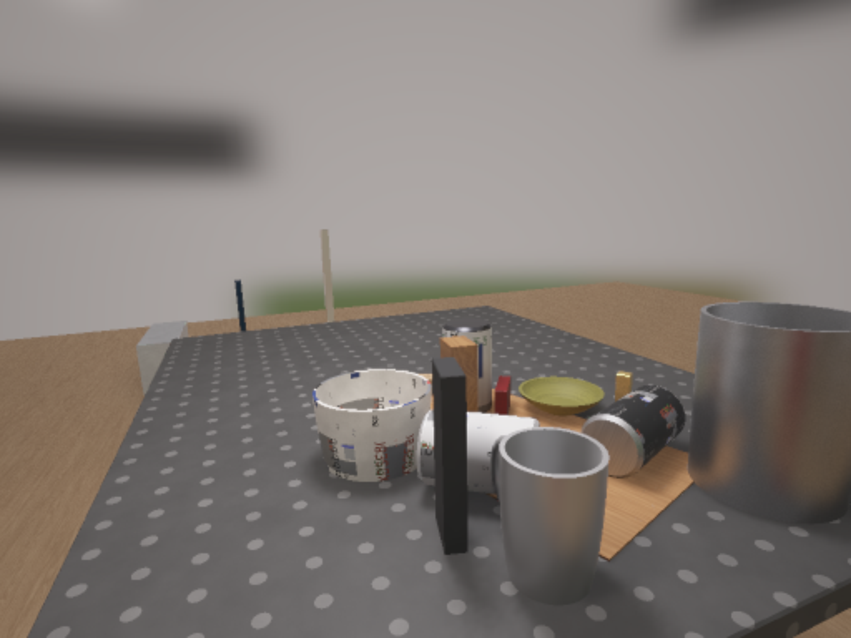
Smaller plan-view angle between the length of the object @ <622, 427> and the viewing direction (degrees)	46
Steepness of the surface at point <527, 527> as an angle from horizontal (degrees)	88
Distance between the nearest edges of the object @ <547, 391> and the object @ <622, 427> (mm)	37
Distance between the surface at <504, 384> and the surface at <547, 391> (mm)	88
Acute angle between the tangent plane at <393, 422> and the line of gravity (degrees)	3
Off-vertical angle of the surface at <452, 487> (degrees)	0
